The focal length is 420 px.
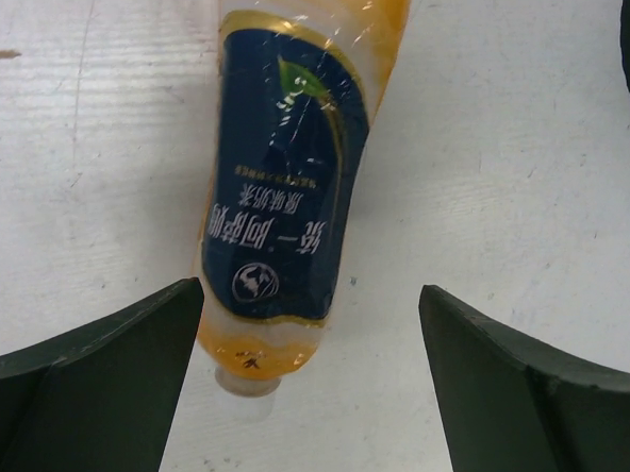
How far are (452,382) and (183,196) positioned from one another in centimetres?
14.1

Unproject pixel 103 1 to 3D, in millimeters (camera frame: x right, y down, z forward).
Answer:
(-83, -92, 166)

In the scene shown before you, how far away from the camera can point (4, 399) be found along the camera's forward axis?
6.2cm

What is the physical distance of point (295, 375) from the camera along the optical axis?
0.240 meters

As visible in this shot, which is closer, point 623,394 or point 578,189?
point 623,394

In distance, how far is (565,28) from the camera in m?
0.217

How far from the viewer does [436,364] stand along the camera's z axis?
130 millimetres

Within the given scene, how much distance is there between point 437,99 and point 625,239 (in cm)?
17.1

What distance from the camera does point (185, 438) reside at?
0.771 ft

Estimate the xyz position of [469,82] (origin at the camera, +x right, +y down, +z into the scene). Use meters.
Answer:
(0.079, -0.079, 0.213)

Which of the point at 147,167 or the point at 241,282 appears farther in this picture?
the point at 147,167

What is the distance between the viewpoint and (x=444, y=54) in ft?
0.674

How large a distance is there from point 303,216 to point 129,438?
0.088m

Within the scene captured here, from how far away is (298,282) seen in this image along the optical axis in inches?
6.37

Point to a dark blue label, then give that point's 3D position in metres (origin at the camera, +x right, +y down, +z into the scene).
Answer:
(282, 197), at (-0.012, -0.014, 0.150)

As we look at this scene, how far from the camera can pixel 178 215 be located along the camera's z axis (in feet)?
0.648

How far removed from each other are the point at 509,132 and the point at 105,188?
0.676 feet

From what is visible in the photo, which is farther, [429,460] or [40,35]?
[429,460]
